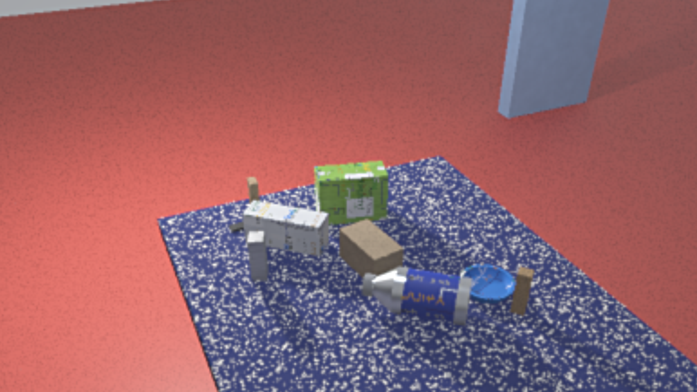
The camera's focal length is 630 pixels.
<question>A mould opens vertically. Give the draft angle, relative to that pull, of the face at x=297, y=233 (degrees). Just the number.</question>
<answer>1</answer>
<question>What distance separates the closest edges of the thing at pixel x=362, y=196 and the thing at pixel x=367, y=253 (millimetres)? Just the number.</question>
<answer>68</answer>
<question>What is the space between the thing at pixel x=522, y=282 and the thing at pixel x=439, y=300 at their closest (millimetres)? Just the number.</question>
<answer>55</answer>
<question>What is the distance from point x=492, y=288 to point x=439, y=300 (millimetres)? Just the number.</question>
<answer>124</answer>
